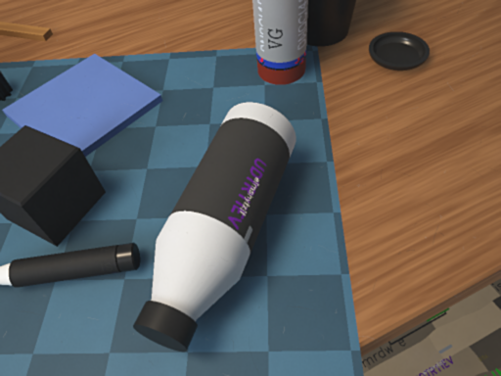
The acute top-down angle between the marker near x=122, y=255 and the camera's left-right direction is 7°.
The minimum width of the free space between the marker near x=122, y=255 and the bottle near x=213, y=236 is 0.02 metres.
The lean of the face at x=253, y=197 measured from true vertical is 38°.
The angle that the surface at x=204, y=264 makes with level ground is 39°.
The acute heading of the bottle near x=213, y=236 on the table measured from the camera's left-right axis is 70°.
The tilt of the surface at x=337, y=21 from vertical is 7°.
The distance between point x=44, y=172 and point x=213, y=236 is 0.12 metres.
